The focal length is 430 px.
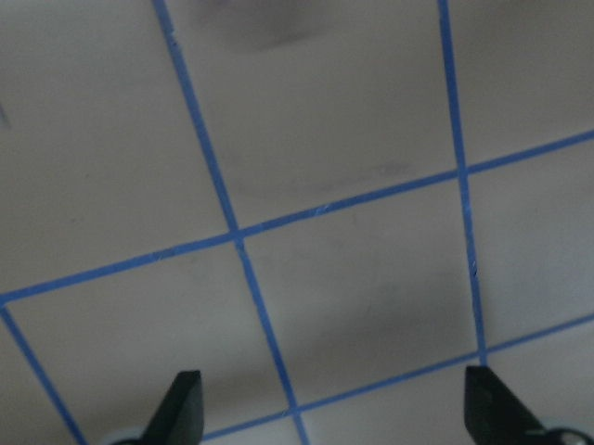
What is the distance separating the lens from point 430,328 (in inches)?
19.68

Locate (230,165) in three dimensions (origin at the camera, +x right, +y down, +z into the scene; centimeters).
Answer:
(-6.4, -5.3, 40.2)

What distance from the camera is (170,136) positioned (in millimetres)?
386

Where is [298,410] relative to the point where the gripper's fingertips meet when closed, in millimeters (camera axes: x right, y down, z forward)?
(-12, 165, 352)

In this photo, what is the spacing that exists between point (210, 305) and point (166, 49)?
248 millimetres

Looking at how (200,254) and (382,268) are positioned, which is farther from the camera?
(382,268)

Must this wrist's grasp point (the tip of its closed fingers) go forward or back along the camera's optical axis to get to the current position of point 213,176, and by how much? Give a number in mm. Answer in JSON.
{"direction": "forward", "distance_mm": 243}

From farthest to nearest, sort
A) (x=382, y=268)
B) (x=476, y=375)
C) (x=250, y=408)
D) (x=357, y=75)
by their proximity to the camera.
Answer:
(x=250, y=408)
(x=382, y=268)
(x=357, y=75)
(x=476, y=375)

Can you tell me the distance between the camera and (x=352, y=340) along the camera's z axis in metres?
0.490

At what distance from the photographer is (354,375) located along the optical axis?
507mm

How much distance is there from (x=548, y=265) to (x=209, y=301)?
0.383m

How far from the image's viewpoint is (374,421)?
0.535 m

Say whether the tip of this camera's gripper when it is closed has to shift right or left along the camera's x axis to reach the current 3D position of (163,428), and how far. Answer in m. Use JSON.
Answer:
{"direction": "left", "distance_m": 0.047}

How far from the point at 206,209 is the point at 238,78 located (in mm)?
124

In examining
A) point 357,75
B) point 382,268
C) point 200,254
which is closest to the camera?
point 357,75

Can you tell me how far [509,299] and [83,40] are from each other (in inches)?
19.96

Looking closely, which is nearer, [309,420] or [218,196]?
[218,196]

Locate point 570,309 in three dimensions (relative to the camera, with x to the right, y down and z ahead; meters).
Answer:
(0.329, 0.105, 0.521)

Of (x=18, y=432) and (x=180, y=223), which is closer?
(x=180, y=223)

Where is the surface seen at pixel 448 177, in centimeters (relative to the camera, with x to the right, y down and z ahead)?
(15.2, -4.6, 43.9)

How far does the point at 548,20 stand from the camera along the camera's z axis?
40.0cm

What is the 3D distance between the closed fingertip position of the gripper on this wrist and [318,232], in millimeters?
283

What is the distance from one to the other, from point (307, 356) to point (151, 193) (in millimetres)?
247

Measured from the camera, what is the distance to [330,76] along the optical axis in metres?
0.388

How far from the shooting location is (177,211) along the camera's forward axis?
16.13 inches

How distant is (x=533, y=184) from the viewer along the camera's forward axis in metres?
0.455

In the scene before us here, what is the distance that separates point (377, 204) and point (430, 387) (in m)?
0.253
